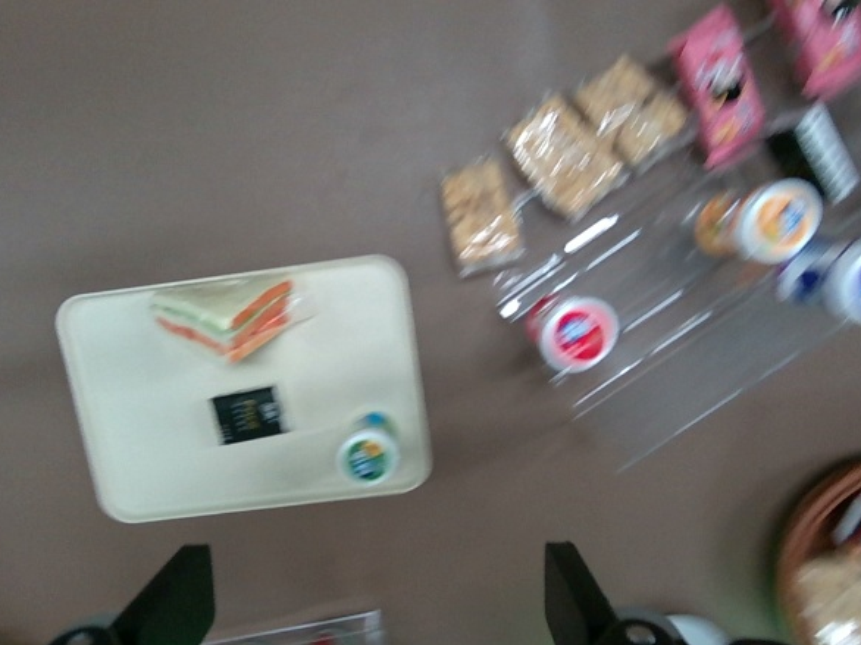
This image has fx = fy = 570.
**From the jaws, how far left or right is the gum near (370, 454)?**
left by 1.6 in

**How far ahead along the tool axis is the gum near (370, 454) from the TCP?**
15.4 in

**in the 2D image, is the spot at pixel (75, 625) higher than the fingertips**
no

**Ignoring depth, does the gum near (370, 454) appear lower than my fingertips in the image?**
no

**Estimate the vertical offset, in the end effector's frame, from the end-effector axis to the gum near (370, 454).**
down by 3.8 in

